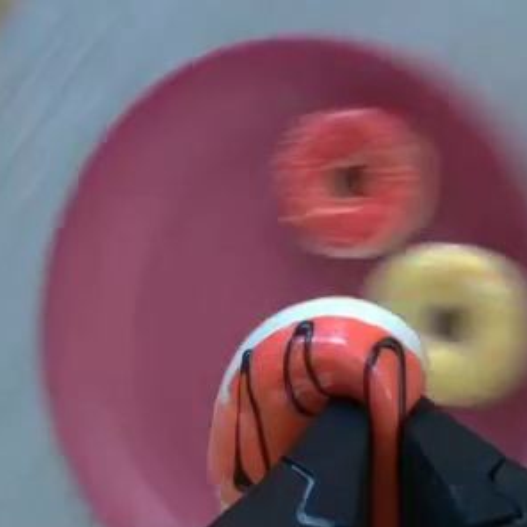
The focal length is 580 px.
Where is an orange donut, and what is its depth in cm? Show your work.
Pixel: (353, 168)
Opposite edges: (352, 109), (352, 257)
Span in the image = 257 − 109 = 148 px
True span ≈ 4.8 cm
Depth = focal length × true span / span in the image = 580 × 4.8 / 148 = 18.8 cm
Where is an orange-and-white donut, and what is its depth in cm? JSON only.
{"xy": [332, 339], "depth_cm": 10.0}
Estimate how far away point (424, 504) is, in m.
0.08
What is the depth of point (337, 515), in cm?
6.1
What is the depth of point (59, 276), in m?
0.24
